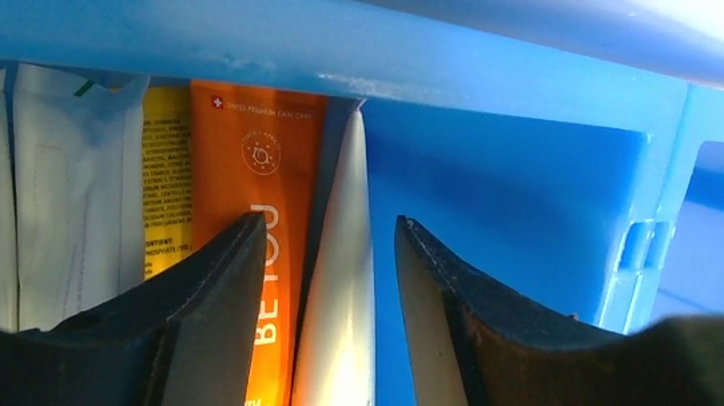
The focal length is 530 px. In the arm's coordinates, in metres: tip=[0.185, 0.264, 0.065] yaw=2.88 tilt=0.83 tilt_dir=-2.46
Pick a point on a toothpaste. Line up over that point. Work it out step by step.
Toothpaste: pixel (164, 174)
Spot straight below the gripper: (320, 223)
Gap right in the picture: about -0.038 m
Gap up in the picture: about 0.014 m
Picture right, in the arm's axes = (cos(yaw), sin(yaw)) = (cos(2.88), sin(2.88)) = (-0.966, 0.259)
Picture up, in the arm's axes = (-sin(yaw), cos(yaw)) = (-0.259, -0.966)
Move = gap right * picture right + gap up * picture up = -0.038 * (-0.966, 0.259) + 0.014 * (-0.259, -0.966) = (0.033, -0.023) m
Target = tip + move = (0.185, 0.264) + (0.033, -0.023) = (0.218, 0.241) m
Distance to move = sqrt(0.033^2 + (-0.023)^2) = 0.040 m
Already lined up (within 0.02 m)? 0.040 >= 0.02, so no
